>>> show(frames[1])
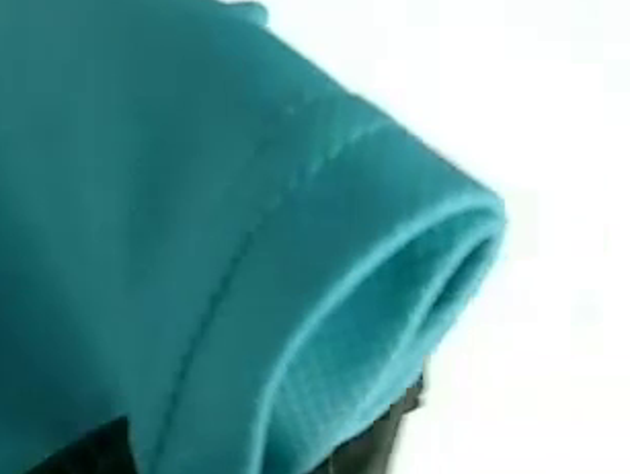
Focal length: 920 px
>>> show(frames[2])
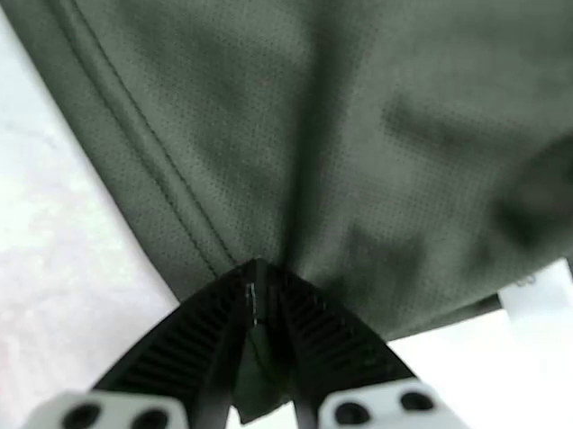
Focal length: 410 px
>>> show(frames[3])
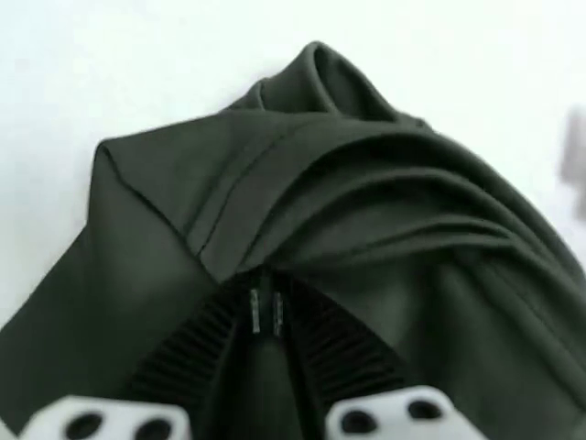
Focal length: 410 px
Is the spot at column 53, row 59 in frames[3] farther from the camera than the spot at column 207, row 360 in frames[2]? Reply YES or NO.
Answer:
YES
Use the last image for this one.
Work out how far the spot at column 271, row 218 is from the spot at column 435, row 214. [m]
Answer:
0.051m
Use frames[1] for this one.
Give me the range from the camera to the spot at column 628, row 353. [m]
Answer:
0.308m
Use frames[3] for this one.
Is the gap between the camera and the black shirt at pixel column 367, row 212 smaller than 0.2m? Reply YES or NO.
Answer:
YES
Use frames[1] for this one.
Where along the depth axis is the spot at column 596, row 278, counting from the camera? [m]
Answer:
0.304m
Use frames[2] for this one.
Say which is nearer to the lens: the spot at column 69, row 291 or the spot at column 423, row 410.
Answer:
The spot at column 423, row 410
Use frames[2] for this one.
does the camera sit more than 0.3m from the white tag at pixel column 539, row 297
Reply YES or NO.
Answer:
NO
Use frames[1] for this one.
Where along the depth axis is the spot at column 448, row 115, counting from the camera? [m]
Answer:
0.282m
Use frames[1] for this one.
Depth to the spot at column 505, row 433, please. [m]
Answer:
0.285m
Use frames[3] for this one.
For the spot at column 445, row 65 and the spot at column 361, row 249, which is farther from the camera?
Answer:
The spot at column 445, row 65
